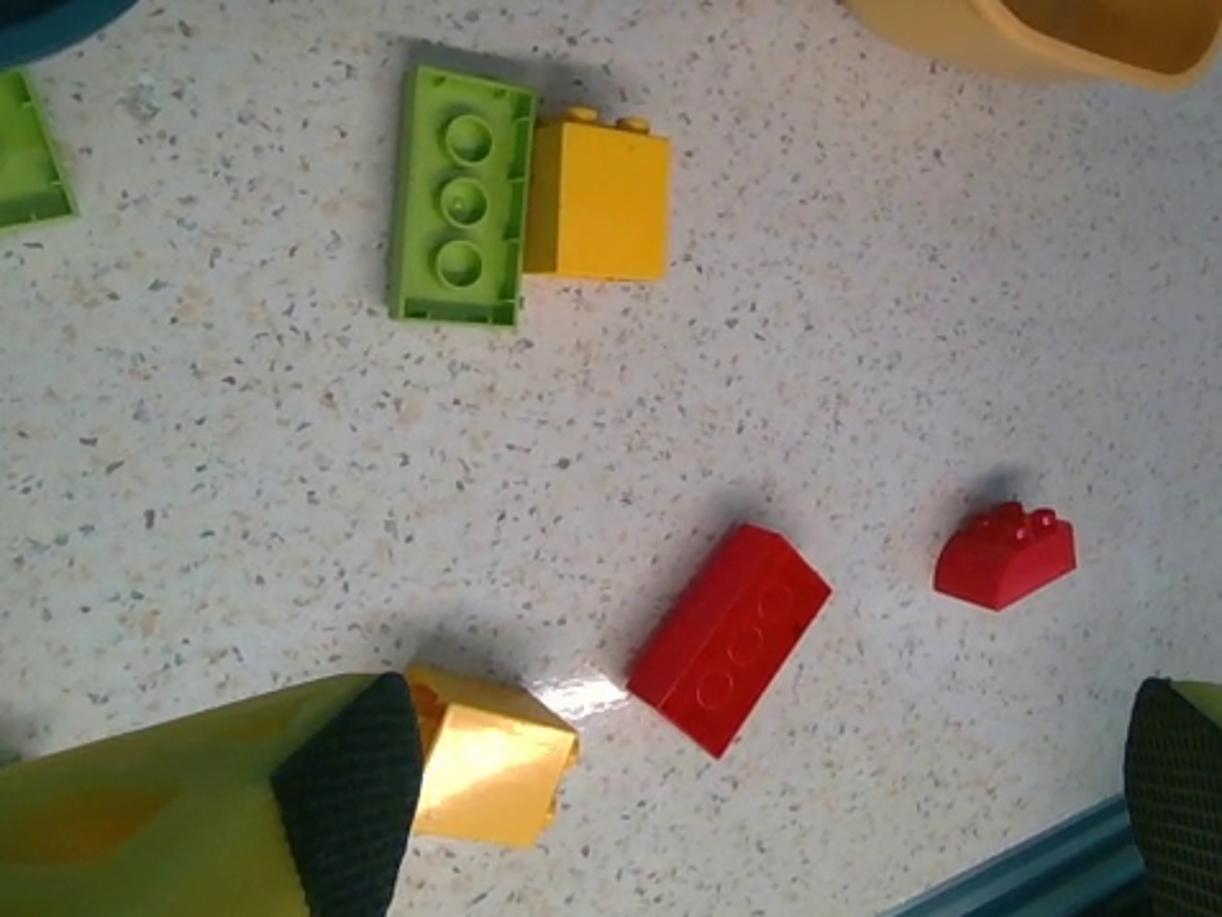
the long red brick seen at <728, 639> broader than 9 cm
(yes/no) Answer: No.
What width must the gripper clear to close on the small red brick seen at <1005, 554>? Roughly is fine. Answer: Approximately 4 cm.
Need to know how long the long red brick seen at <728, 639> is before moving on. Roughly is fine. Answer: Approximately 6 cm.
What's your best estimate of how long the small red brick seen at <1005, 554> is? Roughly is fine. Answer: Approximately 6 cm.
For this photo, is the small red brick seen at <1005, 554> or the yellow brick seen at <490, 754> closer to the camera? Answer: The yellow brick.
